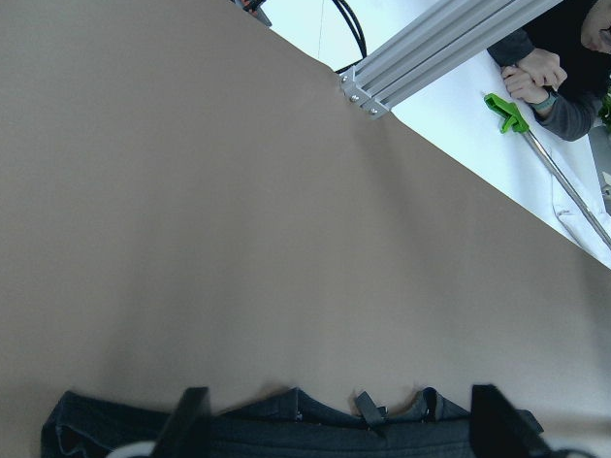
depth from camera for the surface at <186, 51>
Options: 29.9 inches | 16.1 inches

16.1 inches

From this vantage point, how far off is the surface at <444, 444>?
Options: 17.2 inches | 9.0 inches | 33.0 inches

17.2 inches

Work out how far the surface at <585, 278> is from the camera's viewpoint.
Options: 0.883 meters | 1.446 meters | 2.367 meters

0.883 meters

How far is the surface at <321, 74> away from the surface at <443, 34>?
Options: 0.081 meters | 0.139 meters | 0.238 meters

0.139 meters

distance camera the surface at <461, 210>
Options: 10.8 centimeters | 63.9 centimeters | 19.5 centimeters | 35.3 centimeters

63.9 centimeters

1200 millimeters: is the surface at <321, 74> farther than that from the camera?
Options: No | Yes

No

